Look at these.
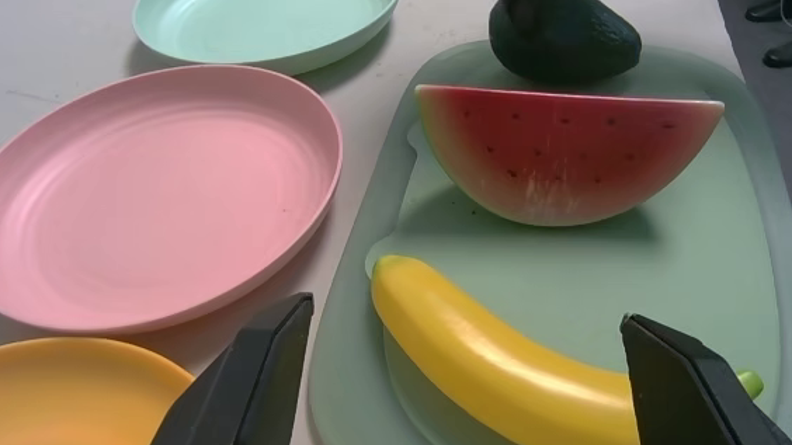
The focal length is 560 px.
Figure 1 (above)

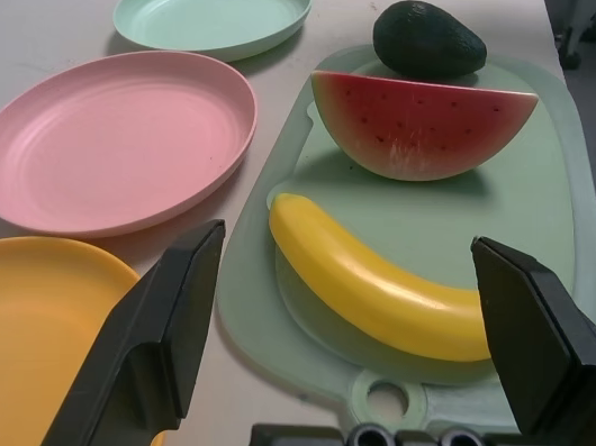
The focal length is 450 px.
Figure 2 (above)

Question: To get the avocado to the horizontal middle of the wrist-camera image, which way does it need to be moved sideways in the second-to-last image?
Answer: Left.

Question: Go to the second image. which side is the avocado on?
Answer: Right.

